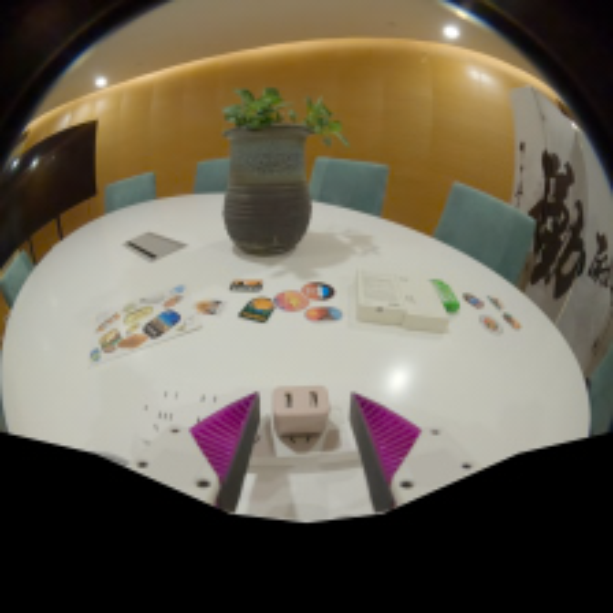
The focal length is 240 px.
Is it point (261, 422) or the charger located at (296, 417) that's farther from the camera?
point (261, 422)
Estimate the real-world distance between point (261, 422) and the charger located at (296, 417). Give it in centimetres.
5.3
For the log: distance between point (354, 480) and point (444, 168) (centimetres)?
247.6
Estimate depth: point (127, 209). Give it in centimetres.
124.0
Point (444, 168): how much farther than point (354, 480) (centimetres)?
154.0
